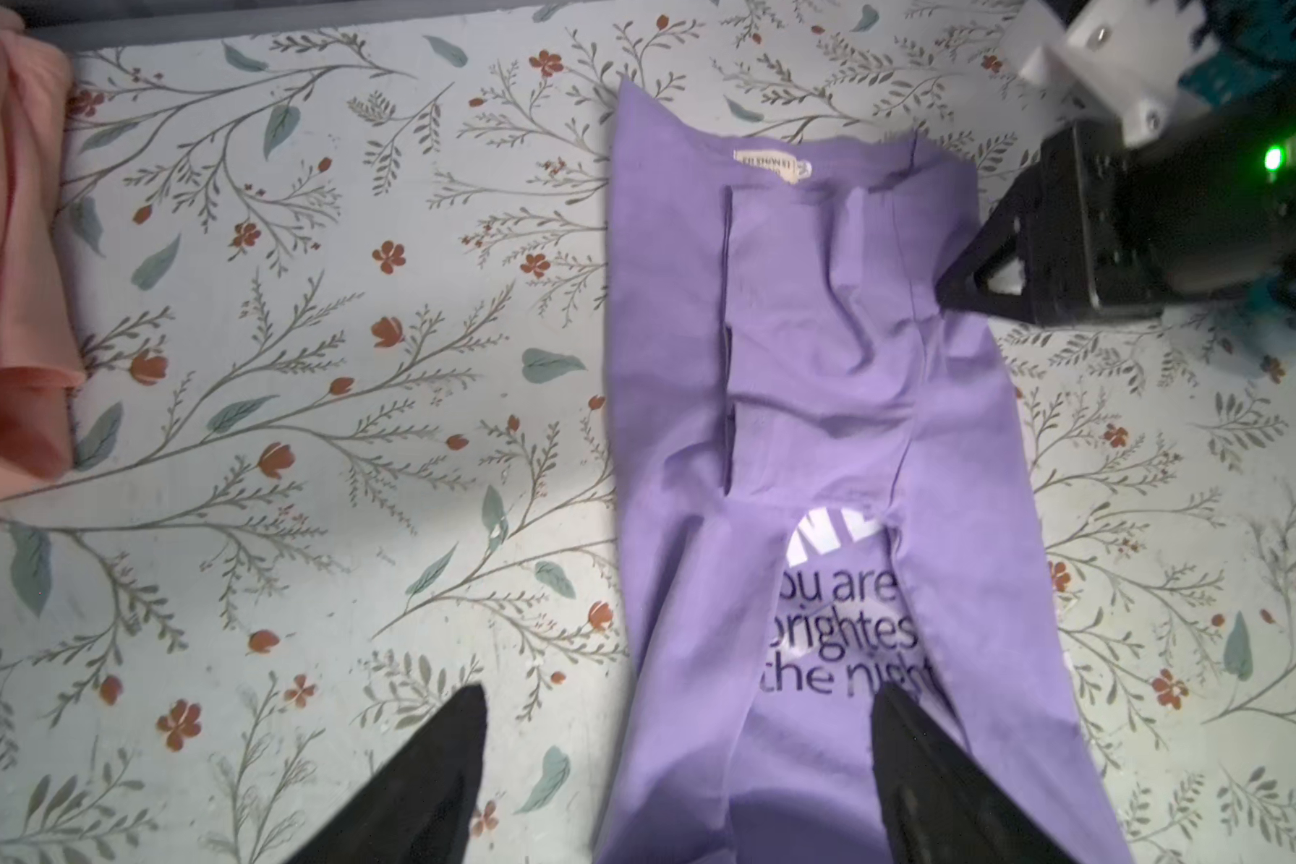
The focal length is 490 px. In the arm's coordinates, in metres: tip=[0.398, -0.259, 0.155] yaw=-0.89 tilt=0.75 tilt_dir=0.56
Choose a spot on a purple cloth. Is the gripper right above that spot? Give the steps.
Purple cloth: at (813, 411)
Where the gripper would land: (640, 639)
Gap right in the image ≈ 0.078 m
Gap up in the image ≈ 0.095 m
Image right, in the arm's axes = (cos(yaw), sin(yaw)) = (cos(-0.89), sin(-0.89)) = (0.629, -0.777)
Image up, in the arm's axes = (-sin(yaw), cos(yaw)) = (0.777, 0.629)
Move = gap right · image right + gap up · image up = 0.078 · (0.629, -0.777) + 0.095 · (0.777, 0.629) = (0.123, -0.001) m
Target = tip + move = (0.398, -0.259) + (0.123, -0.001) = (0.521, -0.260) m
Distance to move = √(0.123² + (-0.001)²) = 0.123 m
Lined up (within 0.02 m)? 0.123 ≥ 0.02, so no
